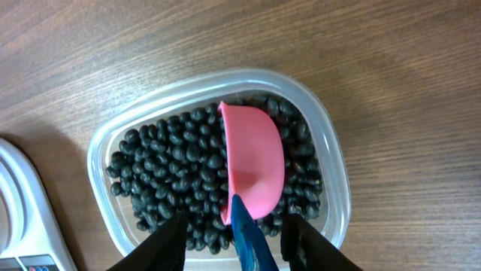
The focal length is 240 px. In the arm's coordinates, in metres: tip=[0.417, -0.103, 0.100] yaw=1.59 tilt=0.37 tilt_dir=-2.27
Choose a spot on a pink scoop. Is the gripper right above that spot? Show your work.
Pink scoop: pixel (255, 162)
Spot straight below the gripper: (256, 189)
Gap right in the image ≈ -0.002 m
Gap up in the image ≈ 0.013 m
Image right, in the arm's axes = (cos(yaw), sin(yaw)) = (cos(1.59), sin(1.59)) = (-0.019, 1.000)
Image up, in the arm's axes = (-sin(yaw), cos(yaw)) = (-1.000, -0.019)
Move = gap right * image right + gap up * image up = -0.002 * (-0.019, 1.000) + 0.013 * (-1.000, -0.019) = (-0.013, -0.002) m
Goal = tip + move = (0.417, -0.103) + (-0.013, -0.002) = (0.404, -0.105) m
Length of the move = sqrt((-0.013)^2 + (-0.002)^2) = 0.013 m
Lined up (within 0.02 m)? 0.013 < 0.02, so yes
